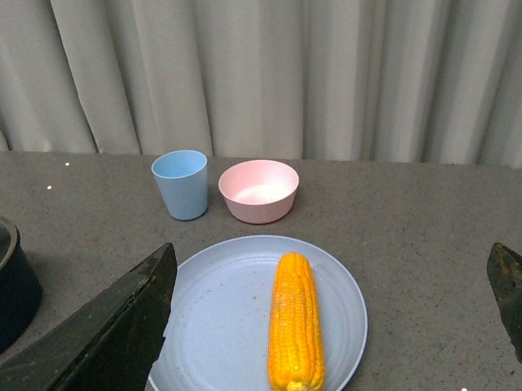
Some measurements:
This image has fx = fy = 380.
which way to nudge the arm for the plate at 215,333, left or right left
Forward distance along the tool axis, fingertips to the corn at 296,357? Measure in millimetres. about 120mm
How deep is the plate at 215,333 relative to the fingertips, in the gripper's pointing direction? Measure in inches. about 6.8in
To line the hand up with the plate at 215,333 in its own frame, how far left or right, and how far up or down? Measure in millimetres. left 89mm and down 272mm
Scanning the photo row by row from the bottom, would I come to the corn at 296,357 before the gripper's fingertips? yes
